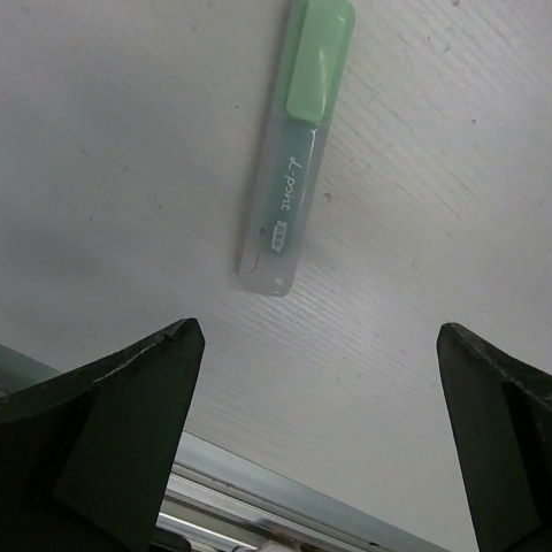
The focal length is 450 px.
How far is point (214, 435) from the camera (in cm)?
22.5
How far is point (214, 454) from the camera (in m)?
0.234
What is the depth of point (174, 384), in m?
0.126
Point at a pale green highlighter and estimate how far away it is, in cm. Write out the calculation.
Location: (321, 23)
Opposite edges: (264, 139), (322, 150)
Apparent span = sqrt((322 - 264)**2 + (150 - 139)**2) = 59 px
Physical span ~ 2.3 cm
Depth = focal length * physical span / apparent span = 450 * 2.3 / 59 = 17.5 cm
